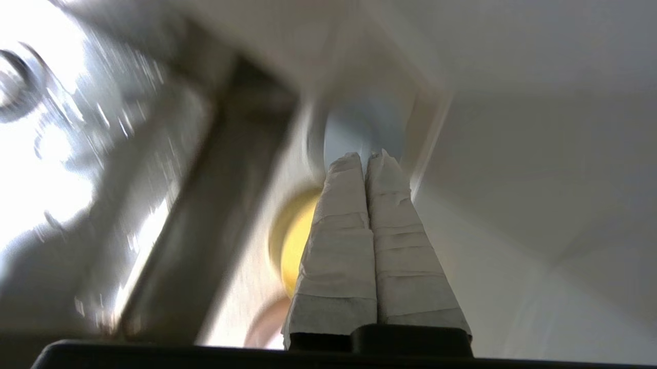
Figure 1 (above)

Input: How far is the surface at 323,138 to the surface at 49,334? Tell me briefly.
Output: Roughly 45.6 cm.
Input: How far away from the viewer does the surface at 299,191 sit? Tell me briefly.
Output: I'd estimate 42.1 cm.
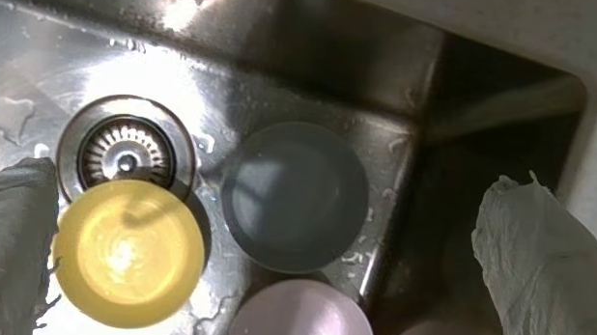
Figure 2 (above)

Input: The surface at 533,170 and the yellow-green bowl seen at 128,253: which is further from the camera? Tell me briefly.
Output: I'd go with the yellow-green bowl seen at 128,253.
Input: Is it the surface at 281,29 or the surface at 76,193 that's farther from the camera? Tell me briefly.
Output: That would be the surface at 76,193.
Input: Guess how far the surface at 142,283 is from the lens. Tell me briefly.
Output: Its depth is about 47.8 cm.
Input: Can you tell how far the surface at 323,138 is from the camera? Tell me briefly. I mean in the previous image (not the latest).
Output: The surface at 323,138 sits about 40.1 cm away.
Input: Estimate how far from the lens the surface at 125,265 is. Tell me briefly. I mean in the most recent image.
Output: Somewhere near 47.6 cm.
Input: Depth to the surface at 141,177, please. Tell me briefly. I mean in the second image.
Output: About 53.0 cm from the camera.
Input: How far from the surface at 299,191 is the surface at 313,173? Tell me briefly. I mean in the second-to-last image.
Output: Somewhere around 3.0 cm.
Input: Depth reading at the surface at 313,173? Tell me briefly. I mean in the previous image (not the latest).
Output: I'd say 41.5 cm.
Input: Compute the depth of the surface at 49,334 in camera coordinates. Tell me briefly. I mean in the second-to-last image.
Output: Maybe 44.5 cm.
